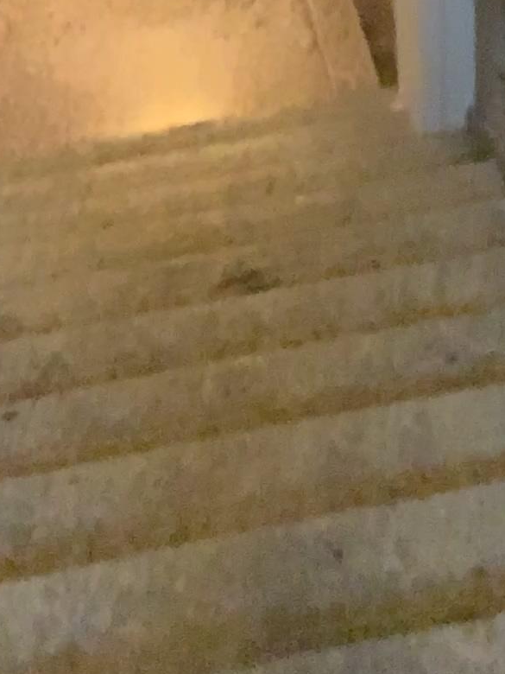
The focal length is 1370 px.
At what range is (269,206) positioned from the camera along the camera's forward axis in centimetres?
428

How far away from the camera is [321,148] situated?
474cm

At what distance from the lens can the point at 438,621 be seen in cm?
223

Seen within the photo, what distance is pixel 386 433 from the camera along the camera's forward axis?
2.83 metres

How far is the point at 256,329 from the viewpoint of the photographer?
3.42 m

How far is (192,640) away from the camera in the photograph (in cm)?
233

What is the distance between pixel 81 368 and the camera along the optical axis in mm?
3369

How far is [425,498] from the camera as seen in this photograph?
2.56m

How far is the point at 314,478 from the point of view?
8.92 feet
